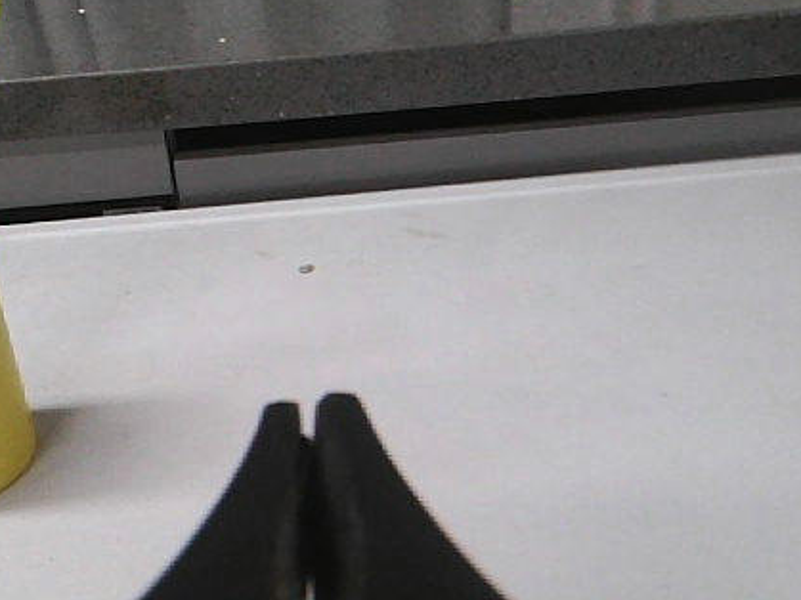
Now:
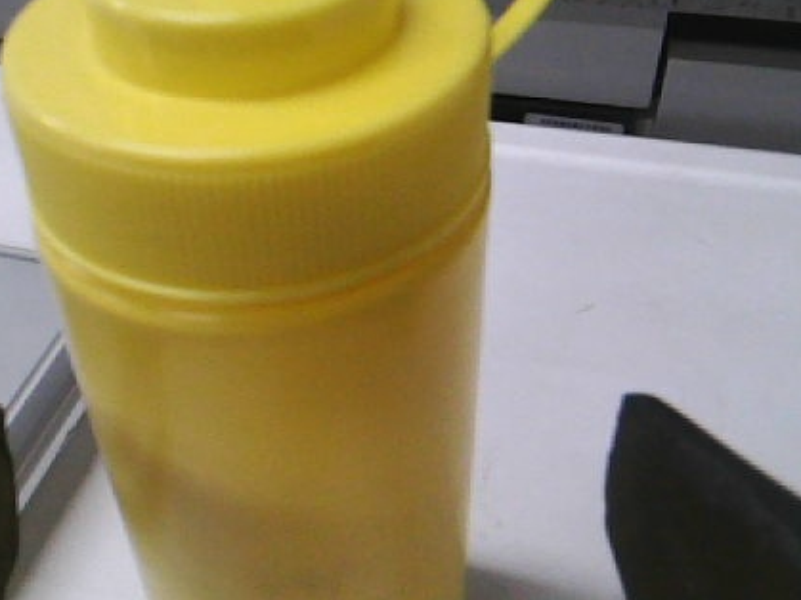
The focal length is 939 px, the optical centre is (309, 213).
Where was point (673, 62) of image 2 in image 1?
[178, 162]
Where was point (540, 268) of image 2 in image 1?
[102, 281]
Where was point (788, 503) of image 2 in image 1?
on the gripper
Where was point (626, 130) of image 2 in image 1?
[163, 208]
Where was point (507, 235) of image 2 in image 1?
[84, 270]
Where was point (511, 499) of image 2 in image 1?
[74, 379]
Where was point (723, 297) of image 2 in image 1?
[202, 272]
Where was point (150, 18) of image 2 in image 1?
out of view
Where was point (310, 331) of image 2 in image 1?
out of view
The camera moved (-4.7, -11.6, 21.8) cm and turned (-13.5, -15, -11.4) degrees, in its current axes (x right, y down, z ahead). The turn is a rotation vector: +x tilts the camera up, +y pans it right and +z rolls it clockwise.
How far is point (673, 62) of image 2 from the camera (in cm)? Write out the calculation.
Same point in image 1: (178, 162)
Lens distortion: small
With the camera's turn undone = (178, 162) rotated by (13.5, 15, 11.4) degrees = (461, -68)
Shift in x = 461 - 673 = -212 px
Pixels from centre = 461 - 309 = 152 px
Depth = (focal length · move right - pixels from centre · move ahead) / shift = (939 · (-4.7) - 152 · 21.8) / (-212) = (-4413.3 - 3313.6) / (-212) = -7726.9 / (-212) = 36.4 cm
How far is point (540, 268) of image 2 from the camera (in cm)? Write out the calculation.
Same point in image 1: (102, 281)
Lens distortion: small
With the camera's turn undone = (102, 281) rotated by (13.5, 15, 11.4) degrees = (362, 42)
Shift in y = 42 - 268 = -226 px
Pixels from centre = 42 - 213 = -171 px
Depth = (focal length · move down - pixels from centre · move ahead) / shift = (939 · (-11.6) - (-171) · 21.8) / (-226) = (-10892.4 - (-3727.8)) / (-226) = -7164.6 / (-226) = 31.7 cm
